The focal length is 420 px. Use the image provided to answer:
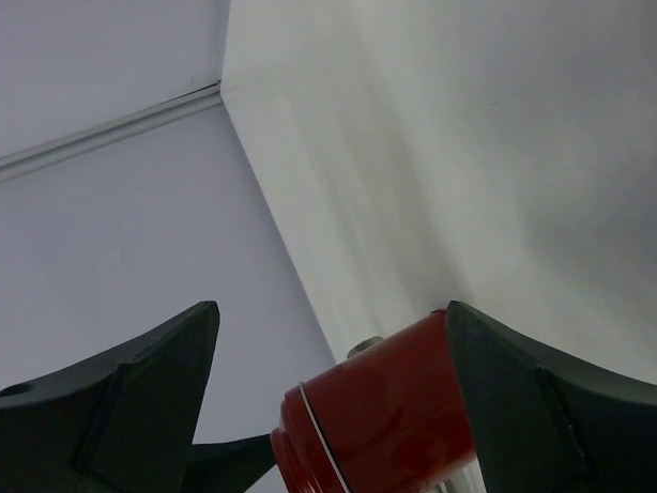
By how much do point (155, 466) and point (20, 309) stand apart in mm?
764

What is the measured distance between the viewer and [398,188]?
9.50 inches

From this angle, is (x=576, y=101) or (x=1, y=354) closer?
(x=576, y=101)

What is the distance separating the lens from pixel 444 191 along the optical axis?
0.647 ft

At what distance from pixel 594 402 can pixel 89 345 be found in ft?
2.697

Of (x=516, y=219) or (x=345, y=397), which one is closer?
(x=516, y=219)

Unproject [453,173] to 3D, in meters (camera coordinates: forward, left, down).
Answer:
(0.184, -0.055, -0.032)

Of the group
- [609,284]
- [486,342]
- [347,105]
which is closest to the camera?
[486,342]

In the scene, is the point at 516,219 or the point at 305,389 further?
the point at 305,389

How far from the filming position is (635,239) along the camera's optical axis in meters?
0.115

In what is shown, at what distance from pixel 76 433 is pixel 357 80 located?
0.212m

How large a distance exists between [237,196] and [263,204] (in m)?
0.052

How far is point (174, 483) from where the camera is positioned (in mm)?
106

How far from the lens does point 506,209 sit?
0.527ft

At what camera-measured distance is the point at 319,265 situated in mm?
556

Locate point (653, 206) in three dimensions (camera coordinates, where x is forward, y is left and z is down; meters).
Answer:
(0.106, -0.085, -0.010)

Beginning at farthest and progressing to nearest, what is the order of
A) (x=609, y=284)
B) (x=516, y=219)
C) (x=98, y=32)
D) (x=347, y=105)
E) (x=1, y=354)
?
(x=1, y=354) → (x=98, y=32) → (x=347, y=105) → (x=516, y=219) → (x=609, y=284)

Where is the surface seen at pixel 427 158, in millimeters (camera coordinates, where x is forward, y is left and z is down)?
(198, -47, -42)

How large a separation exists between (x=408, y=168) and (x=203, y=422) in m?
0.743

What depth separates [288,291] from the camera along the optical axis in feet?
2.712

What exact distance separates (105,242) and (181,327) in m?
0.703

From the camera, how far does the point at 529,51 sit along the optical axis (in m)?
0.122

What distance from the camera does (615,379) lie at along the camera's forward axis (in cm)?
7.4
